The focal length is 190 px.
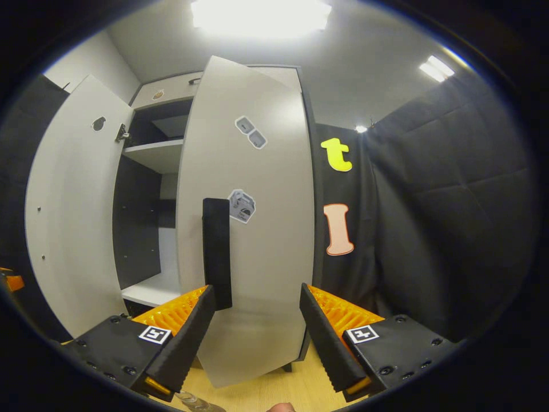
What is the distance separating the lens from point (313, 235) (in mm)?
343

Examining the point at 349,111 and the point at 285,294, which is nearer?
the point at 285,294

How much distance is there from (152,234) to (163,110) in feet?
1.51

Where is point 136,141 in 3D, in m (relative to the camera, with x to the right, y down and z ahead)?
(-0.393, -0.221, 0.380)

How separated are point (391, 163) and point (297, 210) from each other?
2.920ft

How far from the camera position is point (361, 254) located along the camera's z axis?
91.2 centimetres

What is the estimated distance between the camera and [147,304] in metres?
0.31

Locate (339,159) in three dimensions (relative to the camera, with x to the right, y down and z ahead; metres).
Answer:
(0.417, -0.330, 1.059)

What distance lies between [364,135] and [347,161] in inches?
12.43

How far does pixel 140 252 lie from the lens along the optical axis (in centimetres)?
42.9

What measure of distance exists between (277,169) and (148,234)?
18.79 inches

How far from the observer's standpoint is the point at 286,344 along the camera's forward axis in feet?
0.99

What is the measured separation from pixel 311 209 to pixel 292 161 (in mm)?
113

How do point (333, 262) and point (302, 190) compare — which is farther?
point (333, 262)

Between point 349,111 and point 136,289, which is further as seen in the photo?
point 349,111

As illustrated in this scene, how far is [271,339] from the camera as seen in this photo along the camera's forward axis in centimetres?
29.7

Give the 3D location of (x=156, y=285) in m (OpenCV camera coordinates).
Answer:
(-0.356, 0.280, 0.419)

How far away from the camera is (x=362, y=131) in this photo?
112.1 cm

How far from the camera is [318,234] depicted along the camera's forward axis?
1.156 feet

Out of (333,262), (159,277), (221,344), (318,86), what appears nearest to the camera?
(221,344)

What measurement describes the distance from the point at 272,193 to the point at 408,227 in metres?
0.82

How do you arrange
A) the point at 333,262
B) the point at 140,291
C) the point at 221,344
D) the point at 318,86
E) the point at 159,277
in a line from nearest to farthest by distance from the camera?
1. the point at 221,344
2. the point at 140,291
3. the point at 159,277
4. the point at 333,262
5. the point at 318,86

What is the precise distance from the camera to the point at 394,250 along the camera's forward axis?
78.7 cm
